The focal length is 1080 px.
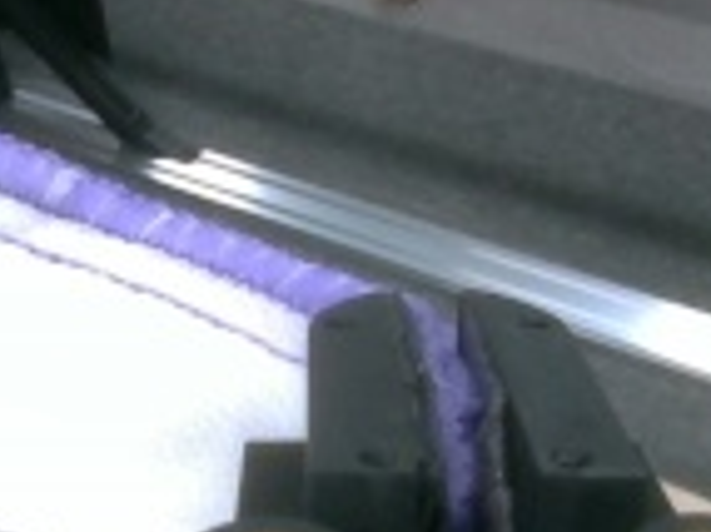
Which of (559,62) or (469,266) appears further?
(559,62)

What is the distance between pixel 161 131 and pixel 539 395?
4.700 ft

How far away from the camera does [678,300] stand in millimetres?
1275

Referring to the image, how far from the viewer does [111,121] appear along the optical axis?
4.754 ft

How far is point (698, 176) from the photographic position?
141.8cm

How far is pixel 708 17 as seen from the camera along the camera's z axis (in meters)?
1.661

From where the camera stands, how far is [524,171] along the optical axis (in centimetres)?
144.2

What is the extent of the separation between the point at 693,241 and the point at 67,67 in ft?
2.688

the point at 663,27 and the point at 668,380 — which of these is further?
the point at 663,27

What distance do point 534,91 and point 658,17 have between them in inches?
10.43

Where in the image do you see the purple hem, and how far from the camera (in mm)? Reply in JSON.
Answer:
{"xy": [27, 196], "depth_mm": 132}

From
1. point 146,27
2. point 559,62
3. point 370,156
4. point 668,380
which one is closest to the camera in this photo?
point 668,380

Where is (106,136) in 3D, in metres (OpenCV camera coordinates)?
(-0.349, -0.181, 1.515)

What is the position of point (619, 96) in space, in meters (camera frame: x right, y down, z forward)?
(0.369, -0.237, 1.539)

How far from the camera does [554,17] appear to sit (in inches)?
66.15

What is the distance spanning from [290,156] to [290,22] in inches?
12.62

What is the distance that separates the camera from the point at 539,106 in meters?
1.537

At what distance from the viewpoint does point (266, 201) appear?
1411 mm
